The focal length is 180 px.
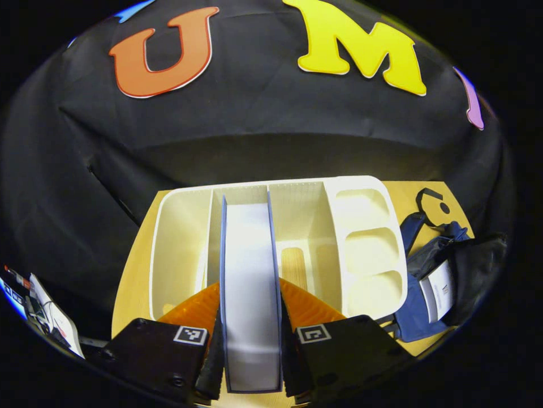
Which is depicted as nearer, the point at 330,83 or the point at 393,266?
the point at 393,266

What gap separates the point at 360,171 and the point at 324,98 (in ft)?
0.897

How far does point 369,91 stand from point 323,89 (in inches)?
4.61

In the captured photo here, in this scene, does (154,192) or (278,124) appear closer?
(278,124)

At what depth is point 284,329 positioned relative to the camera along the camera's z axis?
0.072 m

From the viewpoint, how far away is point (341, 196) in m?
0.258

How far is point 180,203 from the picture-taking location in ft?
0.836

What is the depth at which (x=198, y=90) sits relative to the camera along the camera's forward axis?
0.286 meters

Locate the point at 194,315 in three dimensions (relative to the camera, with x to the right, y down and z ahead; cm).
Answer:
(-4.3, 7.5, 8.0)

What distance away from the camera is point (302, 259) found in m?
0.352

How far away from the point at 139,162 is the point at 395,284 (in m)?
0.685

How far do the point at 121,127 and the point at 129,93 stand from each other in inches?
4.53

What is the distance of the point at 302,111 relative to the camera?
343mm

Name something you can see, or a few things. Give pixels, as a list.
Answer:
- book (250,295)
- bookshelf (180,238)

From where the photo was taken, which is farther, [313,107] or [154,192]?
[154,192]

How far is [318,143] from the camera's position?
1.340 feet

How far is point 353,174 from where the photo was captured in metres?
0.497

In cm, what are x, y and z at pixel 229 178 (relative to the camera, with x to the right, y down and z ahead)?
(-11.8, -8.1, 49.0)
